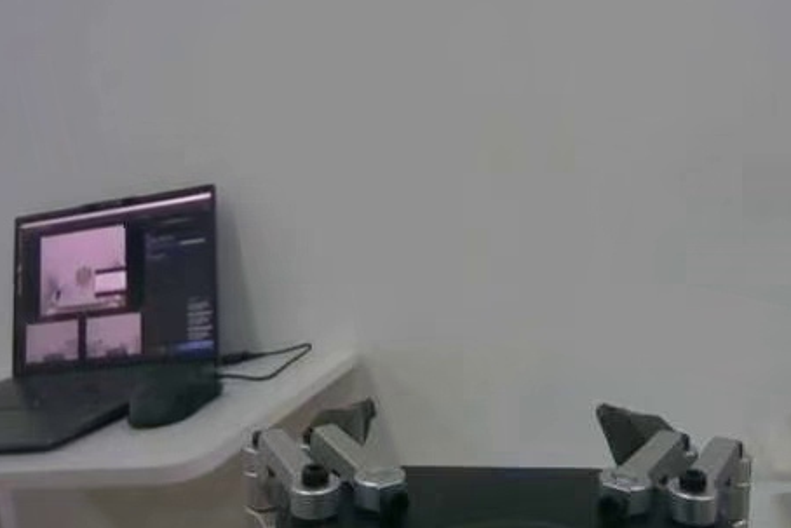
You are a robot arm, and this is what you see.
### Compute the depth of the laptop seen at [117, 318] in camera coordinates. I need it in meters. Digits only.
0.818

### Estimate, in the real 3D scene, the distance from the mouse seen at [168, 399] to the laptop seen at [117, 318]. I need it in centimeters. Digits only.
32.3

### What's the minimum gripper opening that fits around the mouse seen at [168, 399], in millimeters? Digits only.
45

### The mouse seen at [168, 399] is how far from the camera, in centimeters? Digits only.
57.3

